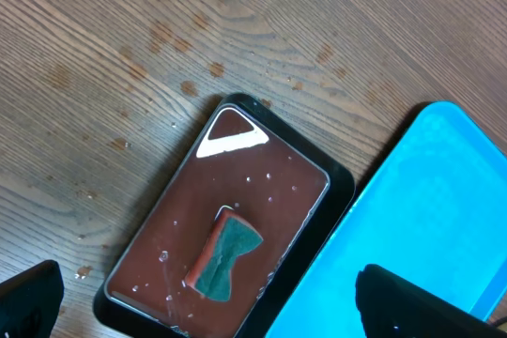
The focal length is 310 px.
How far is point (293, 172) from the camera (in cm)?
36.6
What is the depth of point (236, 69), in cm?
34.0
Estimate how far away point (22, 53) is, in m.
0.289
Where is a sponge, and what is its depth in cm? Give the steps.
Position in the image: (235, 238)
Opposite edges: (202, 294), (244, 220)
Size in pixels = √((244 − 202)² + (294 − 220)²) = 85 px
True size ≈ 9.6 cm
Distance from the camera = focal length × true size ÷ size in pixels = 310 × 9.6 ÷ 85 = 35.0 cm
